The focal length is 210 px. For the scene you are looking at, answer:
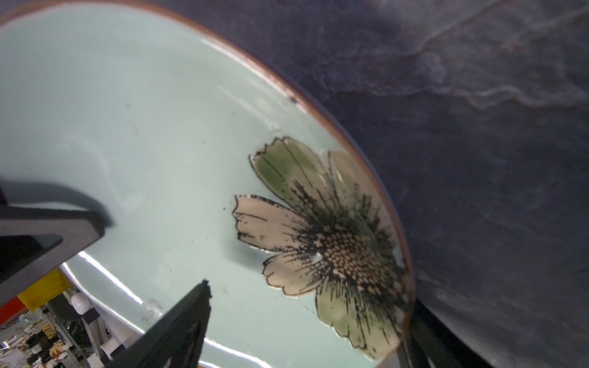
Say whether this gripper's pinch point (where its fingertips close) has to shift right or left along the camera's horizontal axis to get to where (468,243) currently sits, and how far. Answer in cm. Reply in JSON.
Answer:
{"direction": "right", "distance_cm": 6.5}

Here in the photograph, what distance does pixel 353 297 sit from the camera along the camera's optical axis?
0.10 metres

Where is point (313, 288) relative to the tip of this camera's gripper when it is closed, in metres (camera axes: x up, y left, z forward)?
(-0.002, -0.009, 0.011)

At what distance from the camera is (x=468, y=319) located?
0.09m

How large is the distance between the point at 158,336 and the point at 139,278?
9.6 centimetres

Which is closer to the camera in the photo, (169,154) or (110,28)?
(110,28)

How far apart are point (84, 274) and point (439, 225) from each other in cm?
21.8

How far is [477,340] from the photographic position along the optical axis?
0.288 ft

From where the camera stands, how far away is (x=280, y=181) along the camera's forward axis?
0.08 metres

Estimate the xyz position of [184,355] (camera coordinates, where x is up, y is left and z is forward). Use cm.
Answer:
(-6.5, 4.4, 8.1)

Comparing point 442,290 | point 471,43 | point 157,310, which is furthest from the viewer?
point 157,310

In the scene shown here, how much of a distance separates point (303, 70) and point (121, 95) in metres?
0.07

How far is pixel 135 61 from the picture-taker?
6.7cm

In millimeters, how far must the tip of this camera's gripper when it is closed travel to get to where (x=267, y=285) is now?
29

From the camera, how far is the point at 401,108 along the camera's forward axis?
2.90 inches

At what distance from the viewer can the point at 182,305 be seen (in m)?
0.08

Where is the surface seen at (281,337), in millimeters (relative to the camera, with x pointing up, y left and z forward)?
(-96, 10, 133)

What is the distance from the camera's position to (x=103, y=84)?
0.08 metres

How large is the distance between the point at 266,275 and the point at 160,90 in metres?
0.09

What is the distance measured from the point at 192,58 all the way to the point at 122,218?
10.0cm

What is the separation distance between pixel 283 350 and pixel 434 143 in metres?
0.14

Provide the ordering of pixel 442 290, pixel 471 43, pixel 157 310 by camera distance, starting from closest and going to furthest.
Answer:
pixel 471 43 → pixel 442 290 → pixel 157 310

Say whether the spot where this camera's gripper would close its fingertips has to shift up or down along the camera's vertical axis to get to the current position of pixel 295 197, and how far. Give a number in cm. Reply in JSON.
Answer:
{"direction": "up", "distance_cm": 4.3}

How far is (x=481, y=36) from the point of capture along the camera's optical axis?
5.9 centimetres

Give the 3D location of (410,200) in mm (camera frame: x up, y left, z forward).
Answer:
(-9, -45, 82)

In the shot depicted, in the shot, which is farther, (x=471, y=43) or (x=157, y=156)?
(x=157, y=156)

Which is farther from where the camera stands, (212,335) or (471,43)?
(212,335)
